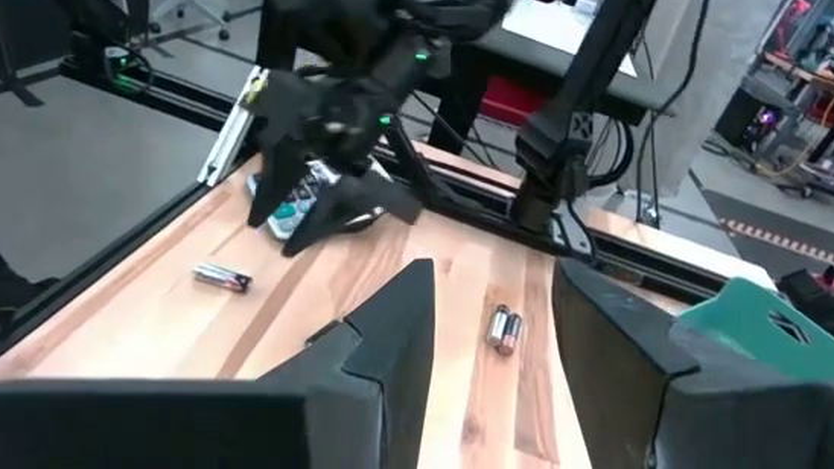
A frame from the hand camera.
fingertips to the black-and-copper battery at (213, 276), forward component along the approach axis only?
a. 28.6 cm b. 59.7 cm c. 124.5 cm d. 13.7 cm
a. 28.6 cm
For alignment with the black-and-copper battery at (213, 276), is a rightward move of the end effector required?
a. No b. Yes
a. No
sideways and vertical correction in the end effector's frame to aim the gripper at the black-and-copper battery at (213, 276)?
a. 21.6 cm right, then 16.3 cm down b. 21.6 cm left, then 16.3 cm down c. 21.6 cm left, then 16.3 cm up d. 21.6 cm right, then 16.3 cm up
b. 21.6 cm left, then 16.3 cm down
